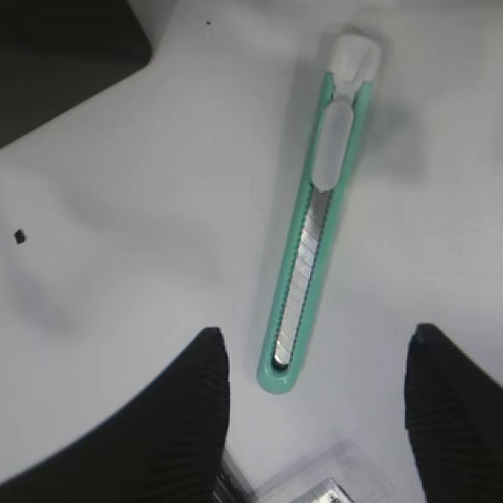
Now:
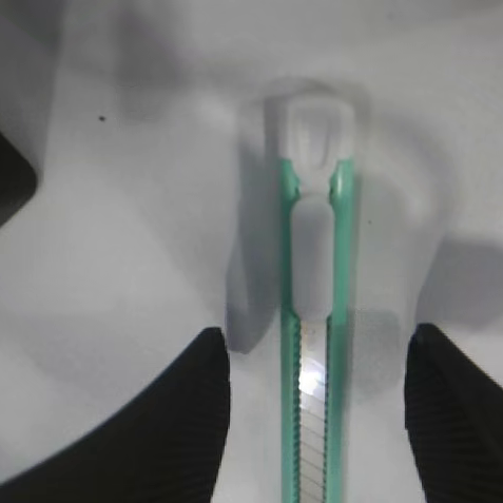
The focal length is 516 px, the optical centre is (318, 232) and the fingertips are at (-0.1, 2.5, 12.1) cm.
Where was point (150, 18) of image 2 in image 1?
out of view
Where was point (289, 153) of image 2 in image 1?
[332, 68]
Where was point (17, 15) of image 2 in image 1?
out of view
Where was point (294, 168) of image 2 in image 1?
[334, 79]
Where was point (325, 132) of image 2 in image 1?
[360, 58]
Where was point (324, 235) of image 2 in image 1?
[343, 129]
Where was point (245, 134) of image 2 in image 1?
[302, 56]
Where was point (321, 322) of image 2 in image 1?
[326, 193]
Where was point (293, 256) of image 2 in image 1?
[319, 141]
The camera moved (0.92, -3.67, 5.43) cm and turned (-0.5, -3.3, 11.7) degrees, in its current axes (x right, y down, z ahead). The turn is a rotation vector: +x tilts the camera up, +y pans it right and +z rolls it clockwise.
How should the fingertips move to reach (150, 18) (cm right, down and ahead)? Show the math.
Same point in image 1: out of view, so can't triangulate
Depth by eye ≈ 11.0 cm
Right of the camera = (x − centre x) × depth / focal length = (150 − 318) × 11.0 / 516 = -3.6 cm
Down from the camera = (y − centre y) × depth / focal length = (18 − 232) × 11.0 / 516 = -4.6 cm
From the fingertips = (right, down, depth) − fingertips = (-3.6, -4.6, 11.0) − (-0.1, 2.5, 12.1) = (-3.5, -7.1, -1.1) cm
Between the fingers? no
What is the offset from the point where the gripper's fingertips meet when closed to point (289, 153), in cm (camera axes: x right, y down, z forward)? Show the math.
Same point in image 1: (332, 68)
Lens distortion: small
Corrected for the turn = (332, 68) rotated by (0.5, 3.3, -11.7) degrees = (327, 60)
Disparity in y = 60 − 153 = -93 px
Pixels from centre = 60 − 232 = -172 px
Depth = (focal length × move down − pixels from centre × move ahead) / disparity = (516 × (-3.67) − (-172) × 5.43) / (-93) = (-1893.72 − (-933.96)) / (-93) = -959.76 / (-93) = 10.3 cm
Right of the camera = (x − centre x) × depth / focal length = (289 − 318) × 10.3 / 516 = -0.6 cm
Down from the camera = (y − centre y) × depth / focal length = (153 − 232) × 10.3 / 516 = -1.6 cm
From the fingertips = (right, down, depth) − fingertips = (-0.6, -1.6, 10.3) − (-0.1, 2.5, 12.1) = (-0.5, -4.1, -1.8) cm
Between the fingers? no
